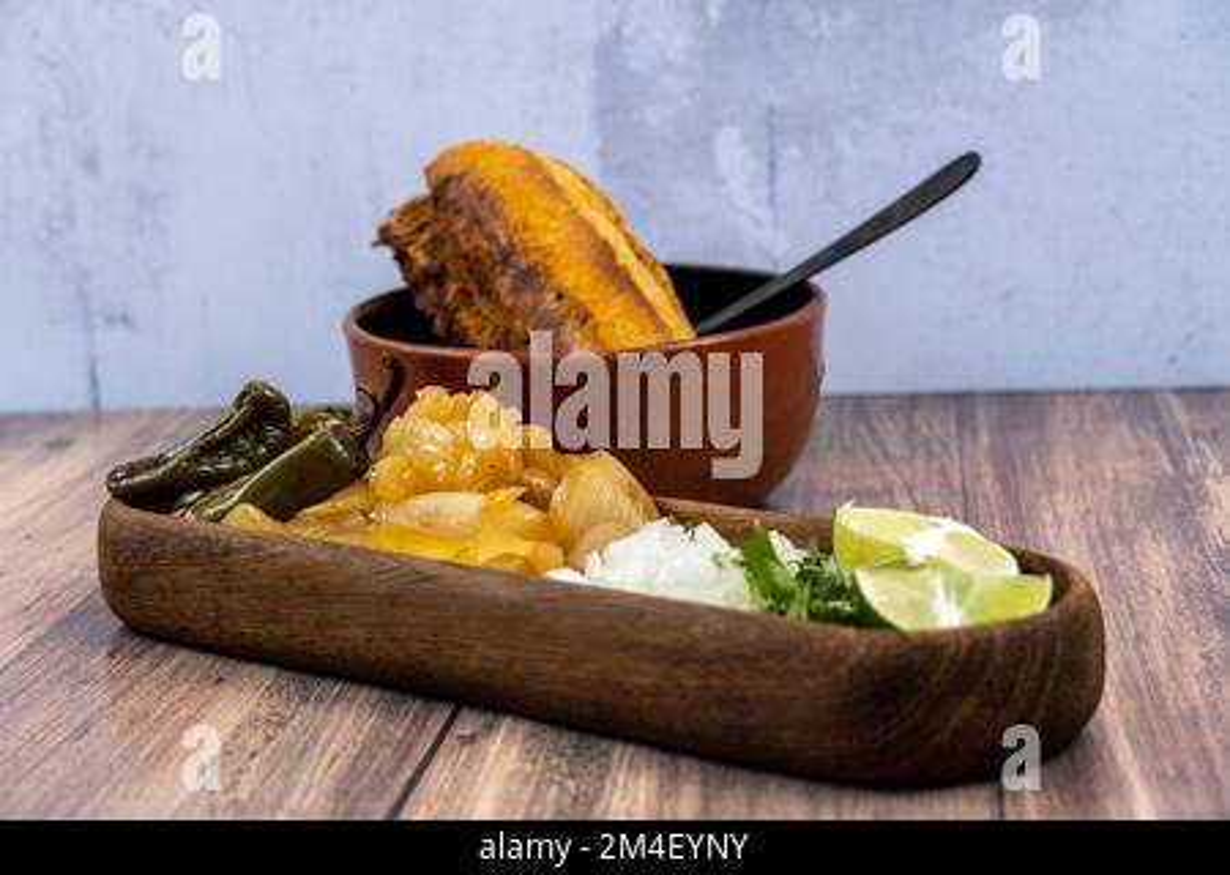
From the lens, the lime slice at pixel (x=949, y=597) is about 791mm away.
The camera is separated from the brown clay bowl at pixel (x=679, y=463) by 969mm.
The actual distance between the brown clay bowl at pixel (x=679, y=463) and the bread crust at pixel (x=528, y=255) is close to 83mm.
The estimated distance from the roasted green chili pepper at pixel (x=211, y=452) to the lime slice at pixel (x=949, y=597) is 247mm.
The estimated depth of the roasted green chili pepper at pixel (x=211, y=452) from the camera is 924mm.
